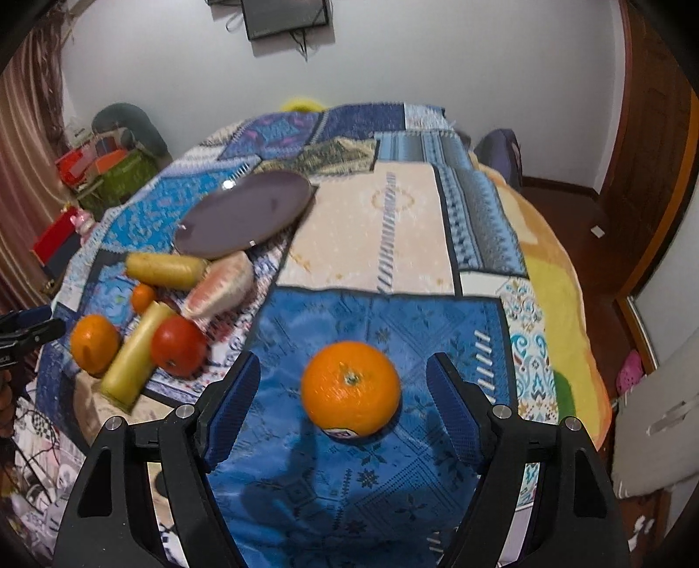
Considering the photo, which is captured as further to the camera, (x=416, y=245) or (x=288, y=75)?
(x=288, y=75)

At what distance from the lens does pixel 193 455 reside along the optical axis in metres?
0.054

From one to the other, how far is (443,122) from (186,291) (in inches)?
22.84

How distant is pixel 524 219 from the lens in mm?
294

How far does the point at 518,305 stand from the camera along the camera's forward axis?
20.5 centimetres

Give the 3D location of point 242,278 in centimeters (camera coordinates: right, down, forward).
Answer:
(-8.5, -0.9, 22.3)

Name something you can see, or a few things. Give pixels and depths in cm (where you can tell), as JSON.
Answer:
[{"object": "wooden door", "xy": [647, 131]}, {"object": "grapefruit wedge", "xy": [221, 289], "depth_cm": 20.5}, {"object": "empty purple plate", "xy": [246, 213], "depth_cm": 34.2}]

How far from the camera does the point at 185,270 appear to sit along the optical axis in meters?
0.238

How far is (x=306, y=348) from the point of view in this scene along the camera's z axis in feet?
0.678

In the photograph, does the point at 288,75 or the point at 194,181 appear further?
the point at 288,75

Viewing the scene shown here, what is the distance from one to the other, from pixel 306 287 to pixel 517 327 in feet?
0.624

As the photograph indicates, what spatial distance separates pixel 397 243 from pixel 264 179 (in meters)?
0.235

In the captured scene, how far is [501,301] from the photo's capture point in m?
0.210

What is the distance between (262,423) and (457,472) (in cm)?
13.4

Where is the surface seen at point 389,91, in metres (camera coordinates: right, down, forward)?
(0.243, -1.006, 1.088)

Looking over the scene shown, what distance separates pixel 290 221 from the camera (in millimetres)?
282

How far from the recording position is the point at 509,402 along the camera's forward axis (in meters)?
0.153

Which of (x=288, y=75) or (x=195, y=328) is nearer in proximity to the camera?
(x=195, y=328)
